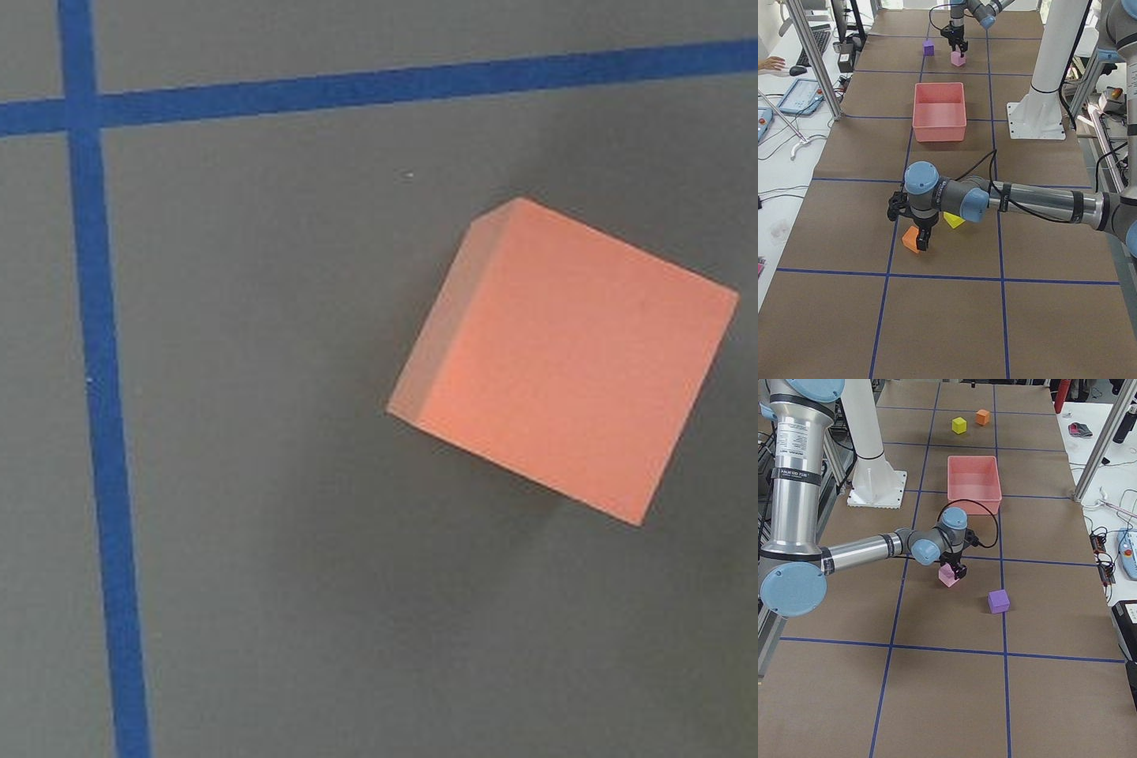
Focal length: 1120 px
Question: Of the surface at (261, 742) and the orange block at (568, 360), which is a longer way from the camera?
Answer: The surface at (261, 742), I'd say.

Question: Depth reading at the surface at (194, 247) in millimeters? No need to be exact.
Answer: 328 mm or so.

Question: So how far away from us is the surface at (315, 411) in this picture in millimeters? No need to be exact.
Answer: About 334 mm.

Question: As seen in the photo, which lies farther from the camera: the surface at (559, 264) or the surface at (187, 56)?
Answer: Looks like the surface at (187, 56).

